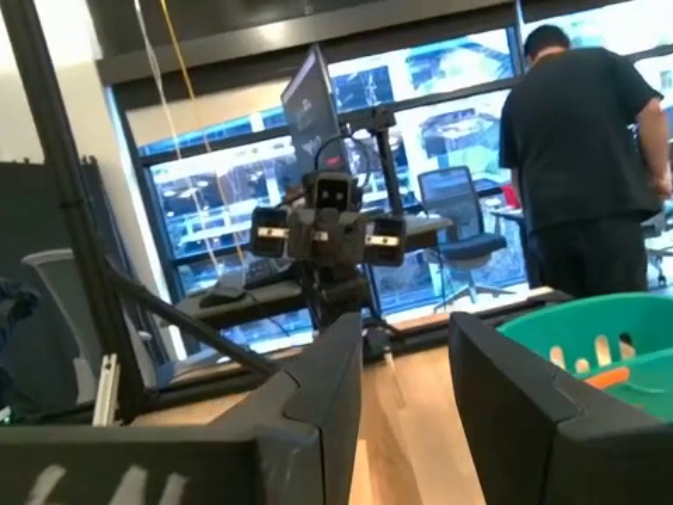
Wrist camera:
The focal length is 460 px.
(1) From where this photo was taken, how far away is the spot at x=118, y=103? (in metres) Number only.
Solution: 3.90
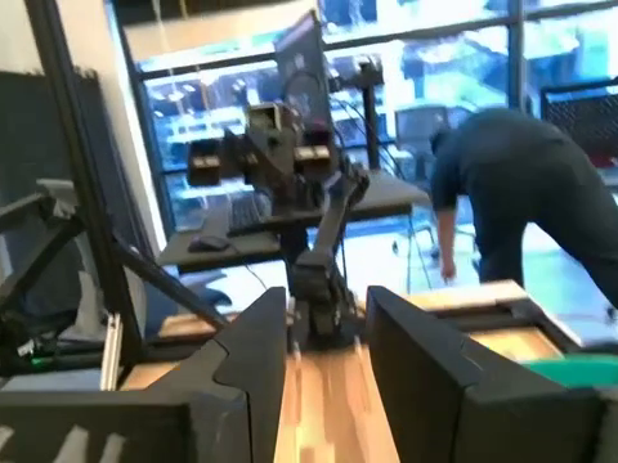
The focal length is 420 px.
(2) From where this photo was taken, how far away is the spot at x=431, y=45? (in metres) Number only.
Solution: 3.59
